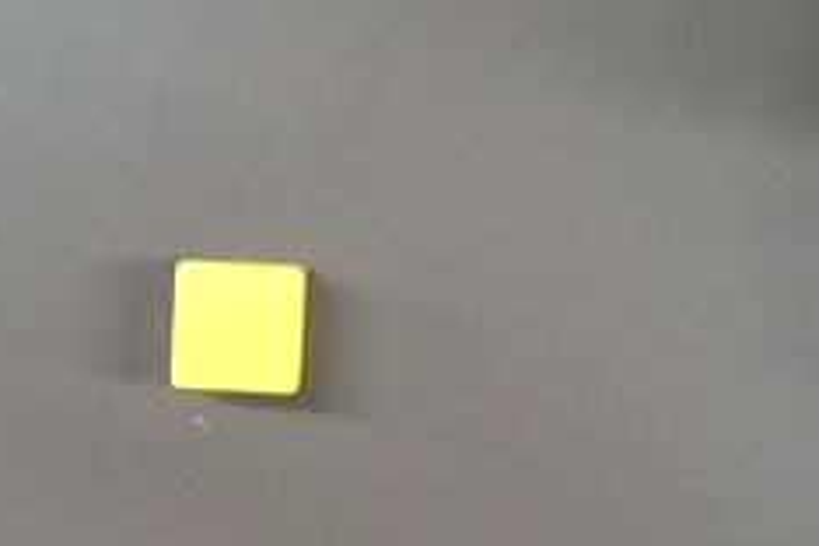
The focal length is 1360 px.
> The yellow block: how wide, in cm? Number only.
5.0
